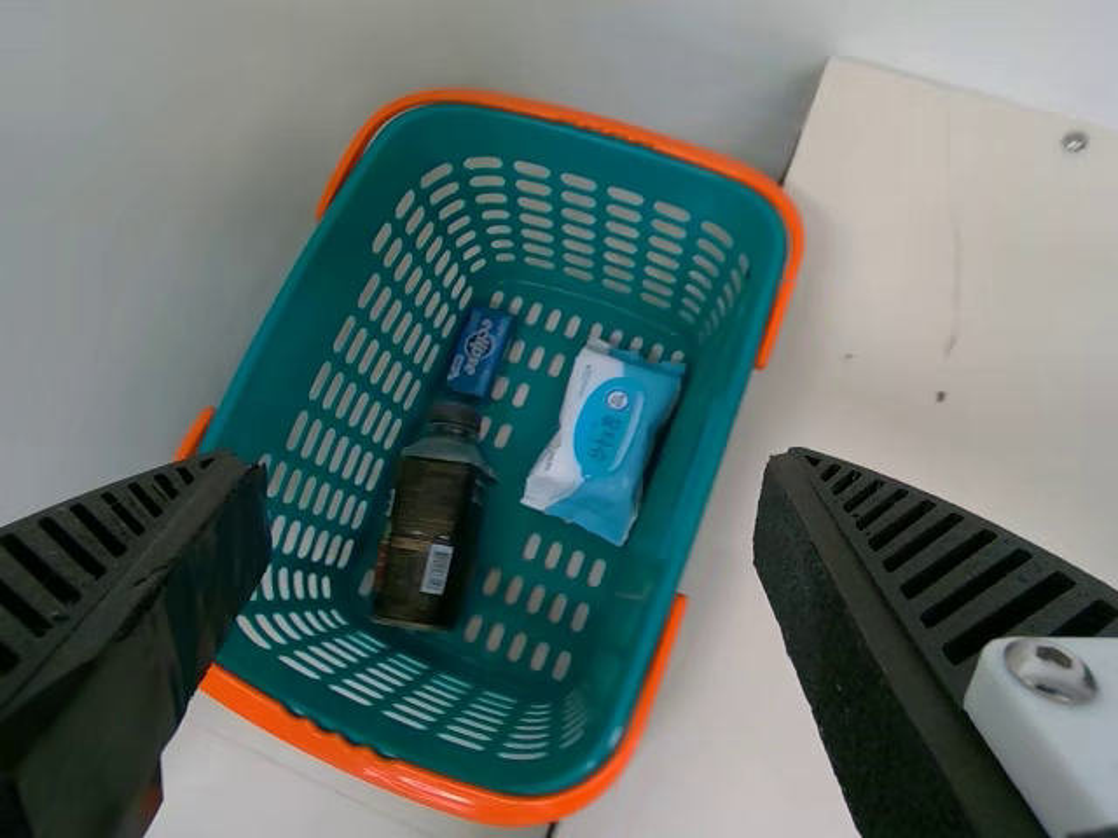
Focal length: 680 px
Question: Tell me how long the wet wipes pack at [587, 475] is, end to end. I need it in mm.
Answer: 138mm

Question: how wide the wet wipes pack at [587, 475] is in mm?
Answer: 71mm

Question: What distance separates the small blue box from the camera in mm?
Answer: 565mm

